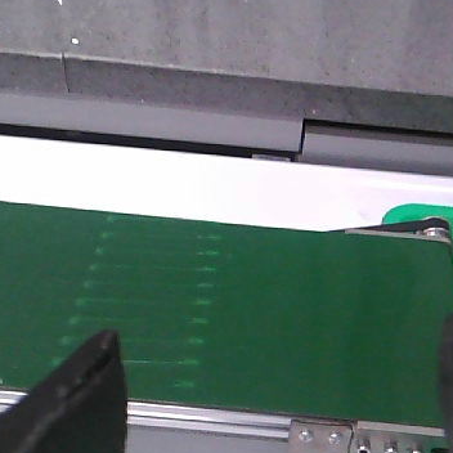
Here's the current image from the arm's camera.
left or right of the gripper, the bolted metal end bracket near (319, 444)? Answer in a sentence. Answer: It's right for the bolted metal end bracket near (319, 444).
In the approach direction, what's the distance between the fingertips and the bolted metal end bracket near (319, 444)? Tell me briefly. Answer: 18.1 cm from the fingertips.
